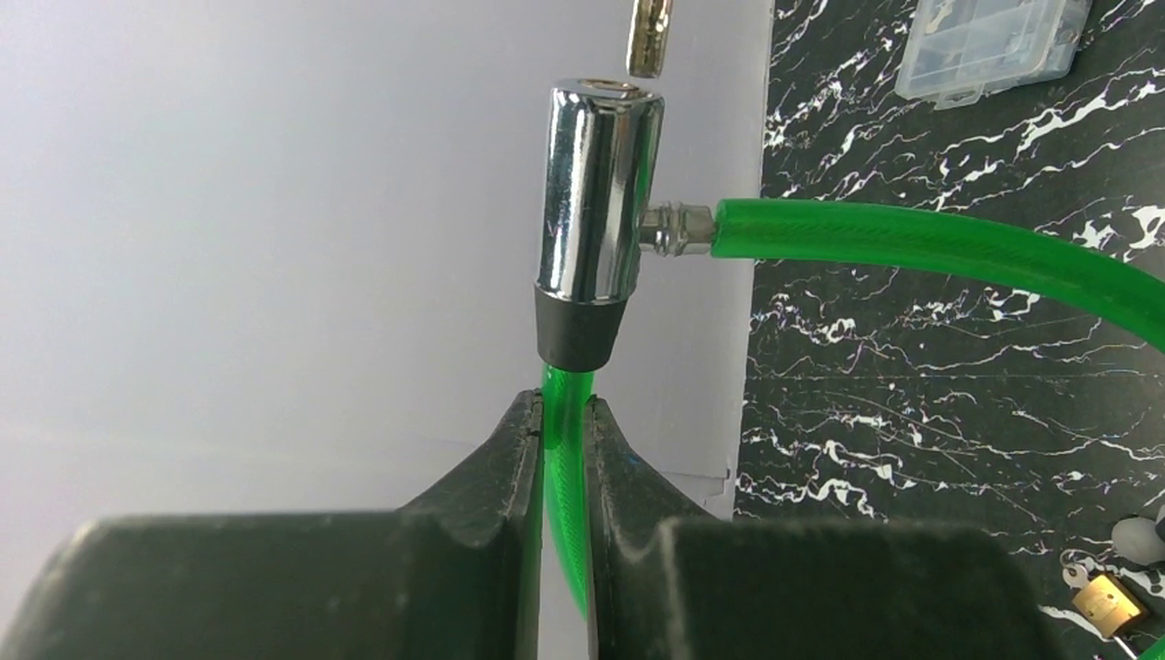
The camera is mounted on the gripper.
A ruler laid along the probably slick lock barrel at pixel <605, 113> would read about 5.7 centimetres.
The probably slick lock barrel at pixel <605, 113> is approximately 1.8 centimetres in width.
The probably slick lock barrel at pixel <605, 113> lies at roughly 10.0 centimetres from the camera.
